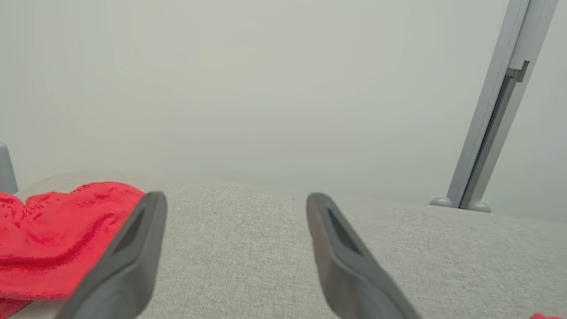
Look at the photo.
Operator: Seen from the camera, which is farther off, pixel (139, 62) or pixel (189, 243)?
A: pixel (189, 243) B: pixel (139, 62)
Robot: B: pixel (139, 62)
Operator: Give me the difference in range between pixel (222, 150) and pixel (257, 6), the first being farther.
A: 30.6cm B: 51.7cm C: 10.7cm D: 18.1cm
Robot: C: 10.7cm
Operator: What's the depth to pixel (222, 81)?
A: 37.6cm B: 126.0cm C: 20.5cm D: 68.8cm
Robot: D: 68.8cm
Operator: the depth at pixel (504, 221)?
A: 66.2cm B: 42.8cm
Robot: B: 42.8cm
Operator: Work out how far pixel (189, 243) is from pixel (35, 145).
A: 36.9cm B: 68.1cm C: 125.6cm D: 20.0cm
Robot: B: 68.1cm
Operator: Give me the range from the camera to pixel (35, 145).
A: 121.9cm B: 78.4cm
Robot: B: 78.4cm
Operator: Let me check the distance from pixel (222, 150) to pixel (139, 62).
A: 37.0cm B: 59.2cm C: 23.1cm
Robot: C: 23.1cm
